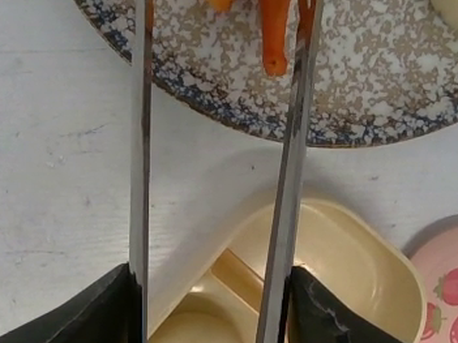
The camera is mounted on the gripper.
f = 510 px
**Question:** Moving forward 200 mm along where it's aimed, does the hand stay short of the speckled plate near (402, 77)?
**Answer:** no

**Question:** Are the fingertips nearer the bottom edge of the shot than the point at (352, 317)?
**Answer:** no

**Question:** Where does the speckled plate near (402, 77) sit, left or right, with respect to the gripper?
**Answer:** right

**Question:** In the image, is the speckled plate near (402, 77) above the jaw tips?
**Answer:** yes

